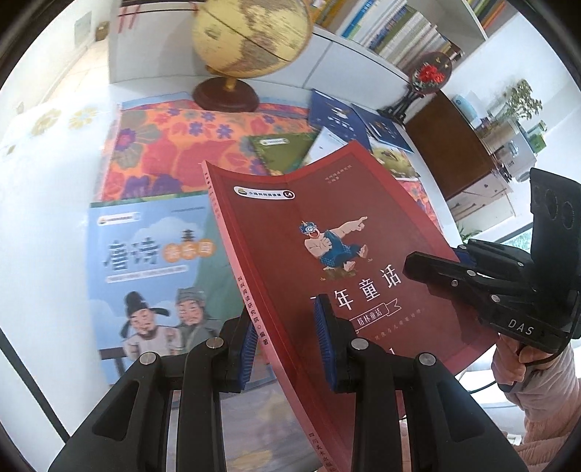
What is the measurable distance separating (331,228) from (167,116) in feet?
1.07

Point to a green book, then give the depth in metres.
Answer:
[283,152], 0.368 metres

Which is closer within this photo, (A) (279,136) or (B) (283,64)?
(B) (283,64)

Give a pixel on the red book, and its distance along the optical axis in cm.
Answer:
(326,254), 16.4 cm

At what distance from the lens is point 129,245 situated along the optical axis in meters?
0.19

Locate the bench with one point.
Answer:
[44,225]

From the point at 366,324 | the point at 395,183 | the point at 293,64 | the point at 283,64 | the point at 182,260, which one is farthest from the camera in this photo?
the point at 293,64

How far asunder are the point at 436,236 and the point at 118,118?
44.8 cm

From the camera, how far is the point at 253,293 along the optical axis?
10.5 centimetres

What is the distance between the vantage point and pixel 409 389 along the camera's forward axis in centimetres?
6.0

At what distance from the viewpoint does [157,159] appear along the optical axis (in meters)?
0.27

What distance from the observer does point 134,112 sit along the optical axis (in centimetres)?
26.8

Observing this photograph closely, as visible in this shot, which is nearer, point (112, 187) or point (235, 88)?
point (112, 187)

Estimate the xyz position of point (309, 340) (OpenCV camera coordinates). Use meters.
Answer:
(0.011, 0.060, 0.119)

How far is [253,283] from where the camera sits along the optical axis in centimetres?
11.4

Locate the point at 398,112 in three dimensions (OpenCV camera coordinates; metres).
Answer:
(0.412, -0.474, 0.692)

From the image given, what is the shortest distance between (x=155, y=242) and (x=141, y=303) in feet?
0.22

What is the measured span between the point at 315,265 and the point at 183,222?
159 millimetres

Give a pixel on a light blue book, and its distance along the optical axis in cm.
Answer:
[142, 276], 18.9 cm

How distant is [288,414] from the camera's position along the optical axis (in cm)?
21.2

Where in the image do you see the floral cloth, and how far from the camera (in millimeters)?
(161, 152), 272 millimeters

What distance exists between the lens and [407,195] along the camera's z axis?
0.17m
